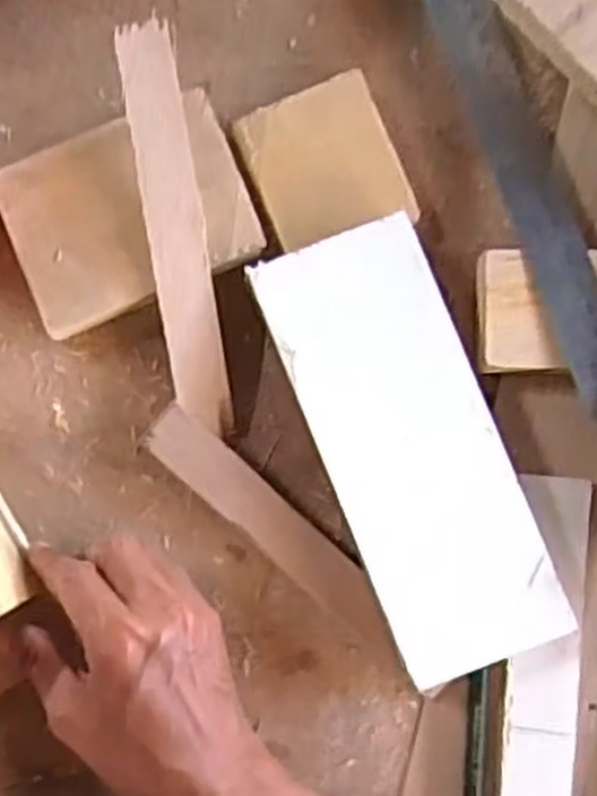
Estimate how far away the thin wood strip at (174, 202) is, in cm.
38.1
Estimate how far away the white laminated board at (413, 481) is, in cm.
37.5
